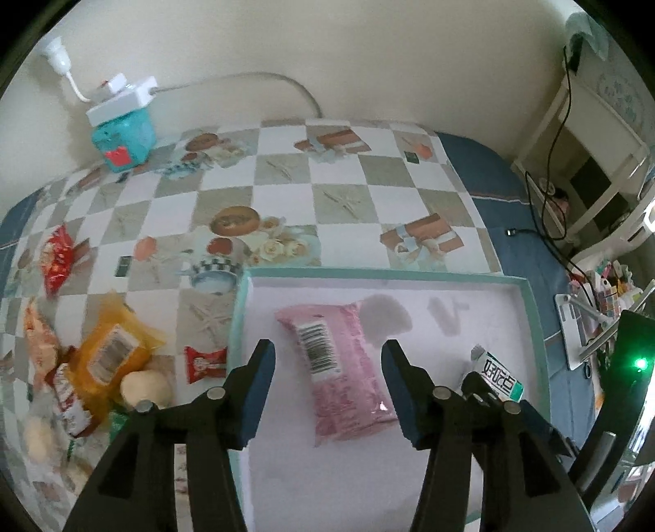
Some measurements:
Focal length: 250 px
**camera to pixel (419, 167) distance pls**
31.0 centimeters

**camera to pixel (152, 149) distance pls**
28.6 centimeters

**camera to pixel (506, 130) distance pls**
35.5 centimeters

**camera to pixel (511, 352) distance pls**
20.7 centimeters

